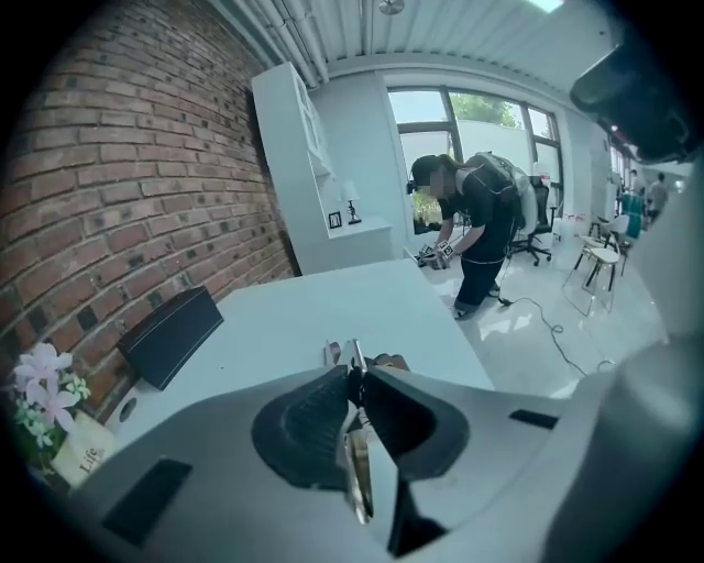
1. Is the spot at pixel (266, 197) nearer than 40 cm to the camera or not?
no
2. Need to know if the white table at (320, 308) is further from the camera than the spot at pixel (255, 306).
no
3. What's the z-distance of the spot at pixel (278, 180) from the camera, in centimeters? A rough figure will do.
80 cm from the camera.
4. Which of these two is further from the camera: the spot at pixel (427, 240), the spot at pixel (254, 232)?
The spot at pixel (427, 240) is the farther one.
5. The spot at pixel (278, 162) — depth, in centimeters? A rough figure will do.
It's roughly 75 cm from the lens.
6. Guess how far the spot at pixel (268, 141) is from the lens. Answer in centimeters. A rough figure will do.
It's roughly 69 cm from the lens.
